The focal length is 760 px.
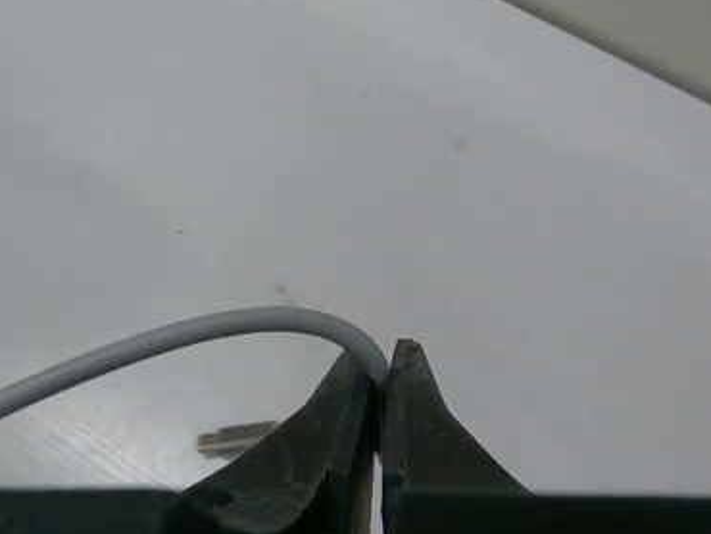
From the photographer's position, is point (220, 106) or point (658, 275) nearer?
point (658, 275)

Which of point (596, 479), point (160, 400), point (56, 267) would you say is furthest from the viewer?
point (56, 267)

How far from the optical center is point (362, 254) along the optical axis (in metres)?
0.503

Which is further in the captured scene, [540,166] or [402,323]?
[540,166]

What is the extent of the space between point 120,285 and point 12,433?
0.351ft

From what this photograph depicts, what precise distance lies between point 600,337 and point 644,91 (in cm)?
21.0

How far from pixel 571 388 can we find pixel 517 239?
0.108 meters

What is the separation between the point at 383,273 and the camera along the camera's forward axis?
1.625ft

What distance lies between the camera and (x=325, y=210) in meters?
0.519

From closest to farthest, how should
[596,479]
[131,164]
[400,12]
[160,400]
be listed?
[596,479], [160,400], [131,164], [400,12]

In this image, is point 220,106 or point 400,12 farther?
point 400,12

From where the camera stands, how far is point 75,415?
45.8 centimetres

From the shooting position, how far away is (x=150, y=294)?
494 mm

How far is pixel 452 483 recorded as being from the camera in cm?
7.9

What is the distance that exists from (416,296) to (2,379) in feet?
0.841

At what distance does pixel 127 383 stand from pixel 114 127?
0.195 metres

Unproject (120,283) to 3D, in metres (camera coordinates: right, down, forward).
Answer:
(-0.150, 0.010, 0.498)

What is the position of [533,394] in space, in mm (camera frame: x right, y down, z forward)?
(109, 78, 455)

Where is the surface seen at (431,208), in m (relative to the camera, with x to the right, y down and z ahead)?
(0.053, -0.040, 0.517)

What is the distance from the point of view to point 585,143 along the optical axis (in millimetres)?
538

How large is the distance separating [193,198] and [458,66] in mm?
223

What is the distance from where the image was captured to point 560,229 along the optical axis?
50.6cm

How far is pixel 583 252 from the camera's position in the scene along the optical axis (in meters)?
0.498
